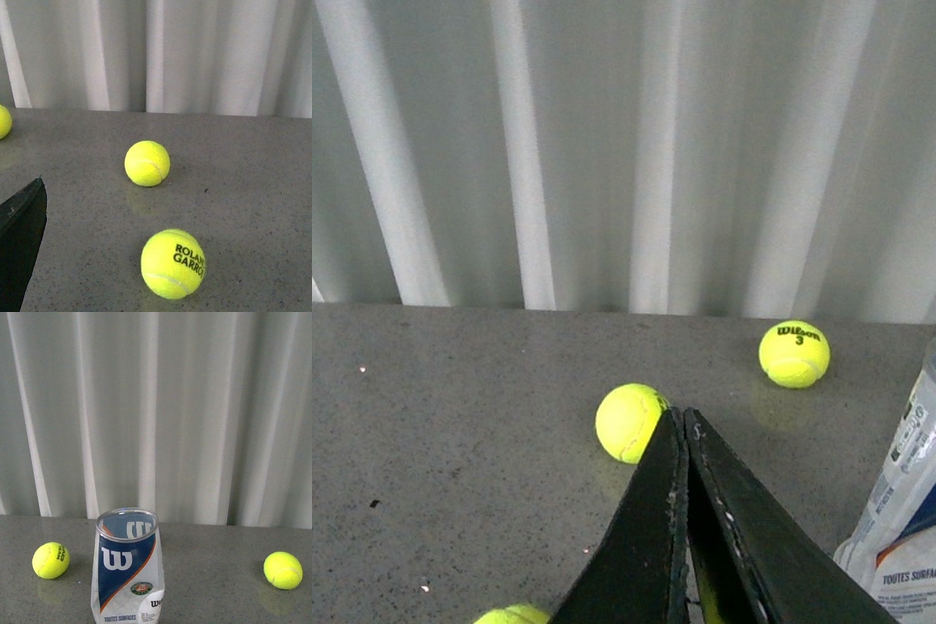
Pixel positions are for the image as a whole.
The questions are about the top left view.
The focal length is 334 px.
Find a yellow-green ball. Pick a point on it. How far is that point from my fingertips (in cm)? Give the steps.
Where the fingertips would meet: pixel (178, 190), depth ≈ 10.0 cm
Yellow-green ball: pixel (173, 263), depth ≈ 32.0 cm
Ahead = object depth − fingertip depth = 32.0 − 10.0 = 22.0 cm
Right of the fingertips ≈ 1.2 cm
Down from the fingertips ≈ 12.0 cm
Total distance = √(ahead² + right² + down²) = √(22.0² + 1.2² + 12.0²) = 25.1 cm
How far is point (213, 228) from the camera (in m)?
0.438
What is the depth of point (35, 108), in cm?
71.7
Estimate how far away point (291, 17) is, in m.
0.618
